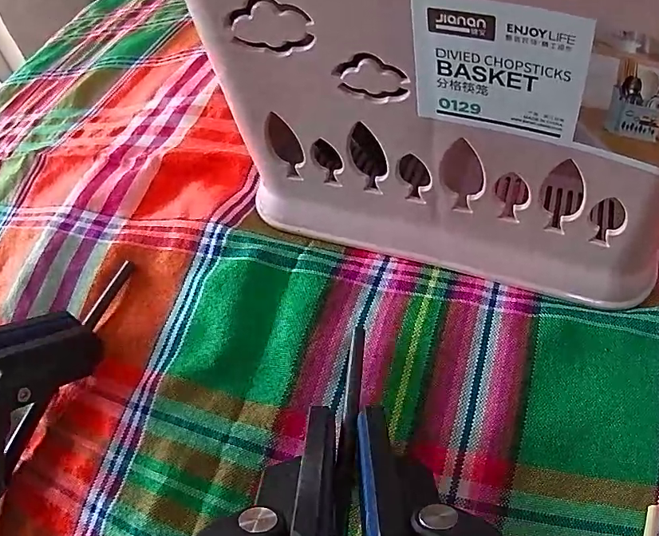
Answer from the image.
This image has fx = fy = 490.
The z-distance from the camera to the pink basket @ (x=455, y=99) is 109 mm.
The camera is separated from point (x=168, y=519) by 121 mm.
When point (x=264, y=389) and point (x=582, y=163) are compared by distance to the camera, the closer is point (x=582, y=163).
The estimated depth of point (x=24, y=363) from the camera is 126 mm.
